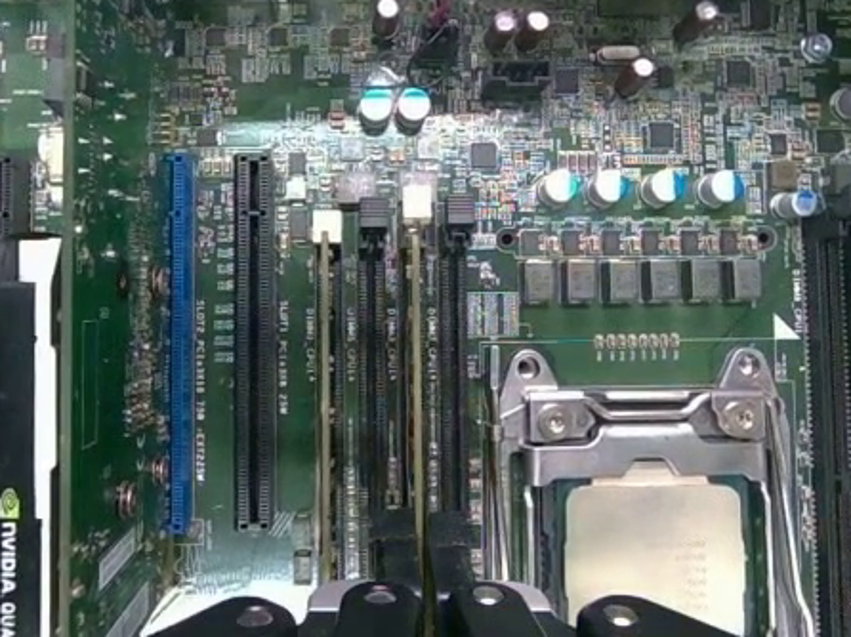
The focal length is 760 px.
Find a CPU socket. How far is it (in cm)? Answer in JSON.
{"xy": [651, 521], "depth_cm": 18.1}
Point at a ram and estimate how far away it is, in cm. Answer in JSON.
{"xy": [416, 378], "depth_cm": 17.3}
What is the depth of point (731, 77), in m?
0.195
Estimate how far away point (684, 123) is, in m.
0.194
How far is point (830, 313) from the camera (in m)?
0.189
